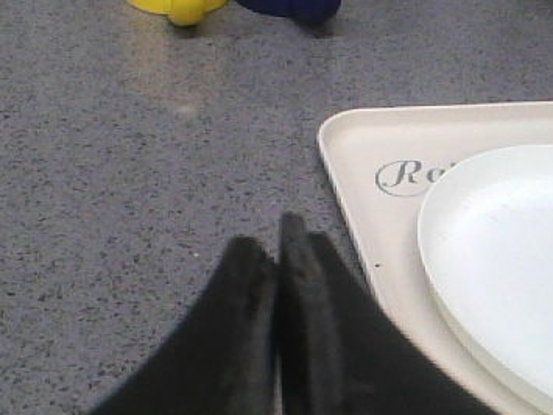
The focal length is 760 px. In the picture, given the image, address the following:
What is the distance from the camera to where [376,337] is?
8.6cm

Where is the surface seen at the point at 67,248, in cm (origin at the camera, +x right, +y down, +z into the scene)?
(-9.7, 1.9, 36.2)

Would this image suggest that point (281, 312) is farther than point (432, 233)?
No

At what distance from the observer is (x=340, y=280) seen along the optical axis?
0.10 metres

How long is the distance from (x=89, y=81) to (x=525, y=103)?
274 millimetres

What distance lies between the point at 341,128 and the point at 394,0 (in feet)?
0.70

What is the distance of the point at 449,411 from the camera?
0.07 metres

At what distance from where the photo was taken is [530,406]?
31.1 centimetres

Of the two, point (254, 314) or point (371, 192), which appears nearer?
point (254, 314)

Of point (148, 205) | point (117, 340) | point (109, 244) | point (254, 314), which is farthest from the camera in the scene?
point (148, 205)

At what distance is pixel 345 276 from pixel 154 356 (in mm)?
30

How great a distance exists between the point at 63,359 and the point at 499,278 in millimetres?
196

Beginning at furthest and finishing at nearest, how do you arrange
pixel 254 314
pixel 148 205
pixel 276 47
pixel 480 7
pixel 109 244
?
pixel 480 7, pixel 276 47, pixel 148 205, pixel 109 244, pixel 254 314

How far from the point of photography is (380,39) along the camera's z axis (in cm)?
55.4

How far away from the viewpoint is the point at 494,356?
310 mm

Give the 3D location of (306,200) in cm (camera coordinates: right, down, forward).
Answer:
(1.5, -0.4, 40.2)

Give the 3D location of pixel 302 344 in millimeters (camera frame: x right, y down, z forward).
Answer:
(3, 17, 97)

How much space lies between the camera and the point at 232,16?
571 millimetres

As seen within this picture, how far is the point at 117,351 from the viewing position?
0.32 meters

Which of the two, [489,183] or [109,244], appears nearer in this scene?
[109,244]

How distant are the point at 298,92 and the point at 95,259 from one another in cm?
18.8

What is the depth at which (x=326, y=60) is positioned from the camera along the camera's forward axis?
1.721 feet

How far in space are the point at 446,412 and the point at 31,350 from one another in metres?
0.27
